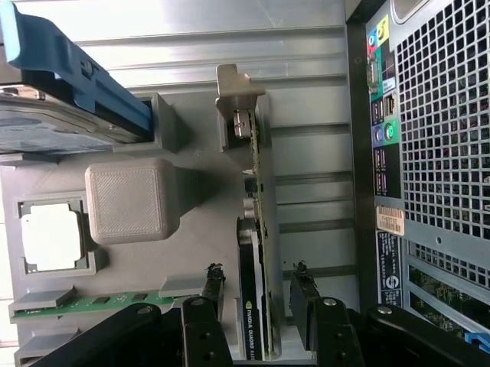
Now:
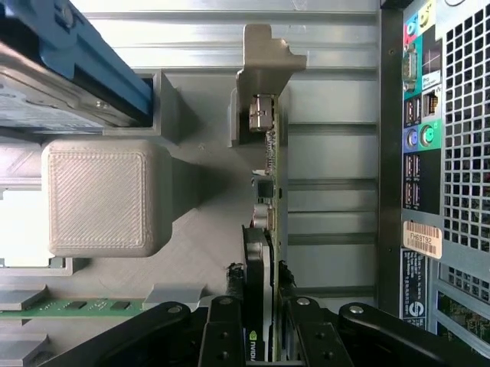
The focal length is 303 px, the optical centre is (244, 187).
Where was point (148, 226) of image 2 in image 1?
[163, 218]
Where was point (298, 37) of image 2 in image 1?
[276, 51]
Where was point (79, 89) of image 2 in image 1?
[97, 118]
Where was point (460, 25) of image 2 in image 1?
[405, 41]
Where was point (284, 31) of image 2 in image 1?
[264, 47]
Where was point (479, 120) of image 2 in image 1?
[422, 119]
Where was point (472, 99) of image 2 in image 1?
[417, 102]
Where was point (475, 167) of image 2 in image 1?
[423, 158]
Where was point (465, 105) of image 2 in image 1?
[413, 106]
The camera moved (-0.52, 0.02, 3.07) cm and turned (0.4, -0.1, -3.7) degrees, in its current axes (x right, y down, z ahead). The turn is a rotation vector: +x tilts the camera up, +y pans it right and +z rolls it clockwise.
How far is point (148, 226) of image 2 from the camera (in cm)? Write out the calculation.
In image 1: (163, 218)
Lens distortion: small
Corrected for the turn = (163, 218) rotated by (-0.4, 0.1, 3.7) degrees = (162, 215)
Parallax in x = 162 - 148 = 14 px
Pixels from centre = 162 - 244 = -82 px
Depth = (focal length · move right - pixels from centre · move ahead) / parallax = (303 · (-0.52) - (-82) · 3.07) / 14 = (-157.56 - (-251.74)) / 14 = 94.18 / 14 = 6.7 cm
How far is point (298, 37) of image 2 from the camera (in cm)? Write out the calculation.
In image 1: (276, 51)
Lens distortion: small
Corrected for the turn = (276, 51) rotated by (-0.4, 0.1, 3.7) degrees = (285, 56)
Parallax in y = 56 - 37 = 19 px
Pixels from centre = 56 - 187 = -131 px
Depth = (focal length · move down - pixels from centre · move ahead) / parallax = (303 · 0.02 - (-131) · 3.07) / 19 = (6.06 - (-402.17)) / 19 = 408.23 / 19 = 21.5 cm
